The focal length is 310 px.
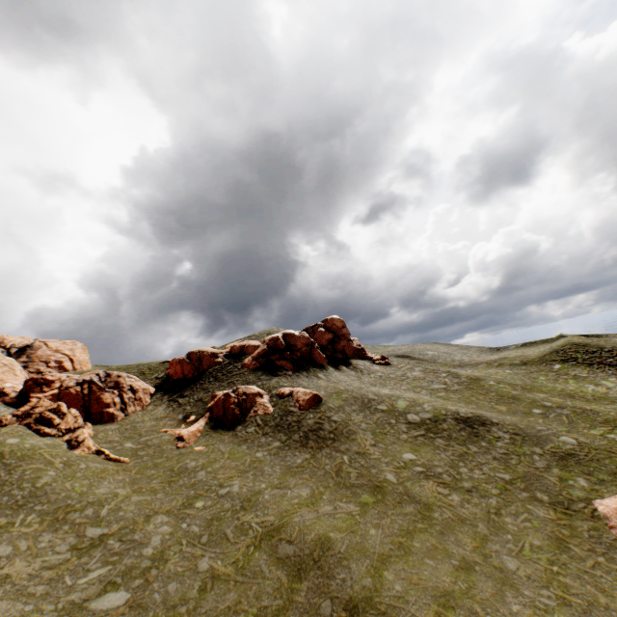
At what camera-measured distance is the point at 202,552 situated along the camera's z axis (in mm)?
16938

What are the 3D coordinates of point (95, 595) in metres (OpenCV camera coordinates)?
(-9.90, 13.36, 14.37)

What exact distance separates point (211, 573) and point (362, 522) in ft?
28.5

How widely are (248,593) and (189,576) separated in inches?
127

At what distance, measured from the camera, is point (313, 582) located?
14945mm

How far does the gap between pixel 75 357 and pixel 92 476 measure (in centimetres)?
5038

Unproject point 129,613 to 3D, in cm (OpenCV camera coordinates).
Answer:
(-794, 1355, 1370)

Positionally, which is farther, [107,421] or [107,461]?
[107,421]

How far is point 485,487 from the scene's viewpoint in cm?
2219

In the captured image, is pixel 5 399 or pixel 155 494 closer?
pixel 155 494

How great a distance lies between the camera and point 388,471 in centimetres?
2353

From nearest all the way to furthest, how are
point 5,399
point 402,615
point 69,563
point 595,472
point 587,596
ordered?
1. point 402,615
2. point 587,596
3. point 69,563
4. point 595,472
5. point 5,399

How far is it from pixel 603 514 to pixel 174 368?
1804 inches

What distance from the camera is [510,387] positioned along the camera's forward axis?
40.5 m

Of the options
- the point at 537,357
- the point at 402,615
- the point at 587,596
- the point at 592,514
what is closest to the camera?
the point at 402,615

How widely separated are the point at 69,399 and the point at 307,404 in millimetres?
25186

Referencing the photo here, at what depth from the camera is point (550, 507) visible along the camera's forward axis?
798 inches

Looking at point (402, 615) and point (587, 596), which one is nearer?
point (402, 615)

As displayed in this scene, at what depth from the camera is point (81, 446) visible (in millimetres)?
25250

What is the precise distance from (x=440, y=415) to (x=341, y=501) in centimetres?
1518

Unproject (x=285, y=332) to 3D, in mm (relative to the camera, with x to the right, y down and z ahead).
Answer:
(-3268, 3407, 44500)

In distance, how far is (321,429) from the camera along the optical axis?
28672mm

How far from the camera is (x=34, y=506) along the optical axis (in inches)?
730
